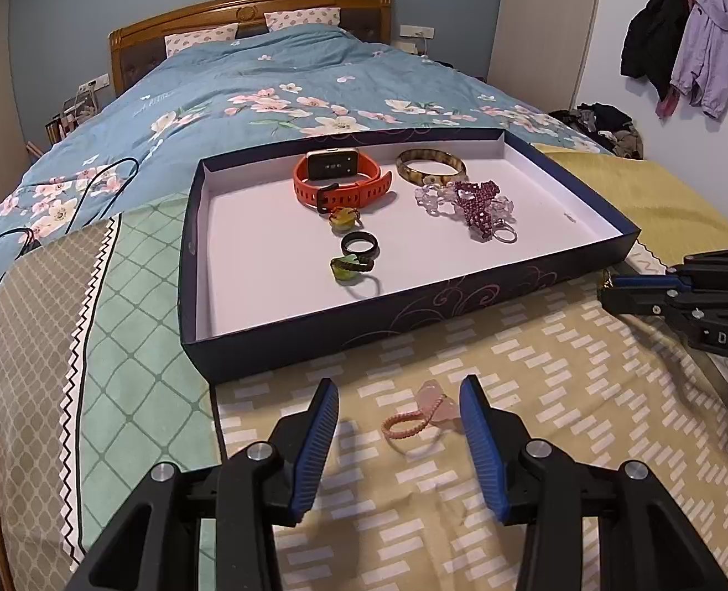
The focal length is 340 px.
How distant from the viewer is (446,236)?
0.220 meters

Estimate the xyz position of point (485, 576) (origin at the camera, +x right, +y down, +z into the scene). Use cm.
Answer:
(4.1, 10.3, 8.7)

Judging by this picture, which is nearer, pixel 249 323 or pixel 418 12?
pixel 249 323

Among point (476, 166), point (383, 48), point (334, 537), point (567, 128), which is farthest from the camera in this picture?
point (383, 48)

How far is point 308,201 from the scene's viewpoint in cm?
23.4

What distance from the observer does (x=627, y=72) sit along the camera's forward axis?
102.4cm

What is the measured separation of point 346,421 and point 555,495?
3.67 inches

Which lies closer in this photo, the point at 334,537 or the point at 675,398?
the point at 334,537

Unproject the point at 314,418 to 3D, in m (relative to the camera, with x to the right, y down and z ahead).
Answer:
(-0.015, 0.036, 0.096)

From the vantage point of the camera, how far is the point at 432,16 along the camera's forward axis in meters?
1.747

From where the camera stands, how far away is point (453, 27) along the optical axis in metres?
1.834

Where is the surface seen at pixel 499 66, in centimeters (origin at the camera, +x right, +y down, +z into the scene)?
(97.2, -175.1, 199.8)

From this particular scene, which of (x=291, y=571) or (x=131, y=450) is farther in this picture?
(x=131, y=450)

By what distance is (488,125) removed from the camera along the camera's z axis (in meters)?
0.672

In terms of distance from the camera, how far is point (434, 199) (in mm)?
238

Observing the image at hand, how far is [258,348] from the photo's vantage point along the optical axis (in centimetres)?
13.5

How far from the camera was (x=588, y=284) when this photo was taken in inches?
7.68

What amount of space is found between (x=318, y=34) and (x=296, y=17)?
0.221m

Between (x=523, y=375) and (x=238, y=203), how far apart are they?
0.227m

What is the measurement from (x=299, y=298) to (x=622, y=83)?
6.613ft

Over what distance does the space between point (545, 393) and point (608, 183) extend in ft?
1.067

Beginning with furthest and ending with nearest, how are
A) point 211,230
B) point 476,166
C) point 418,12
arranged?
point 418,12 > point 476,166 > point 211,230
